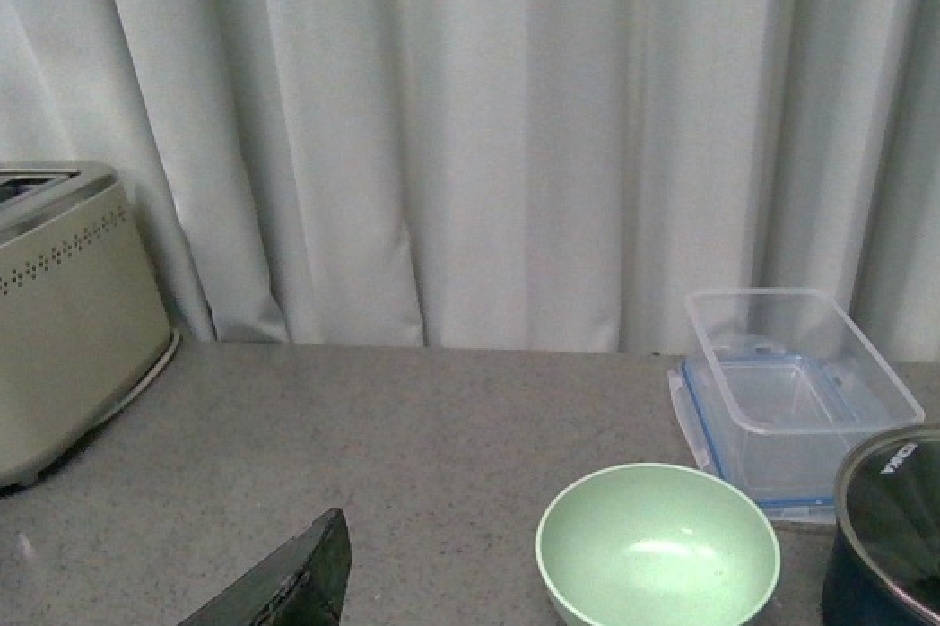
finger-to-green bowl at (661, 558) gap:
362mm.
